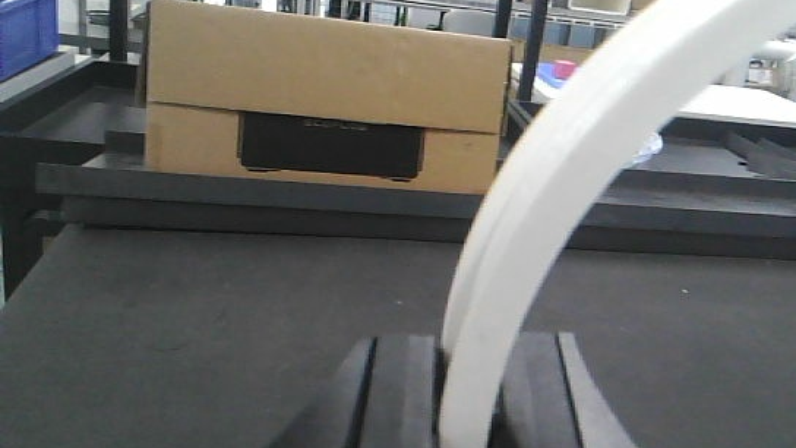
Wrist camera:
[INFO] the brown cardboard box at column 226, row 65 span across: 21.2 cm.
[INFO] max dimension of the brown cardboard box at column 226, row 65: 44.8 cm.
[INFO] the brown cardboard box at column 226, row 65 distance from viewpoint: 89.4 cm.
